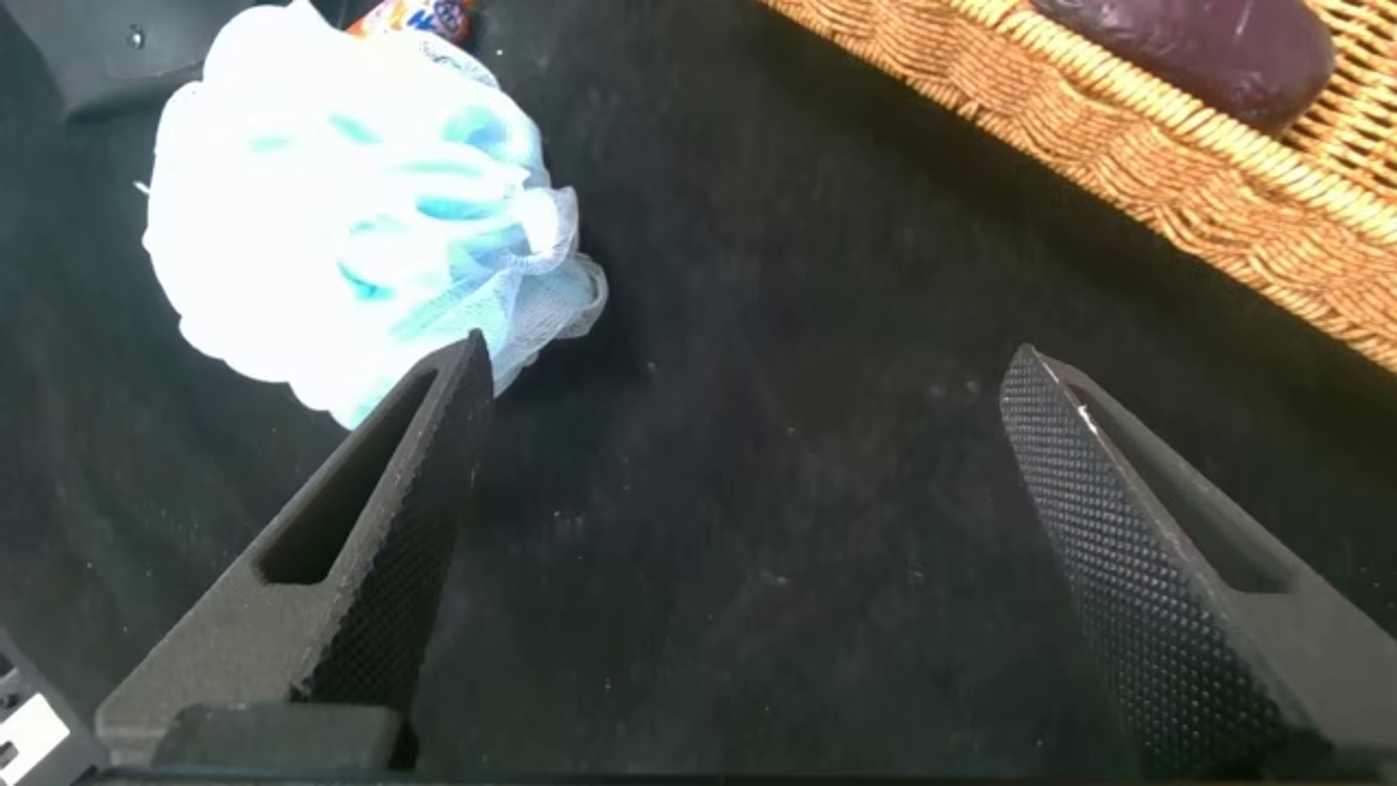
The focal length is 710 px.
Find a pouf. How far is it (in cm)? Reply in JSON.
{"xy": [328, 197], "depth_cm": 20.2}
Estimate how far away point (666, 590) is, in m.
0.276
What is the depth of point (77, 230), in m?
0.359
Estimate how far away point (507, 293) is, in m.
0.229
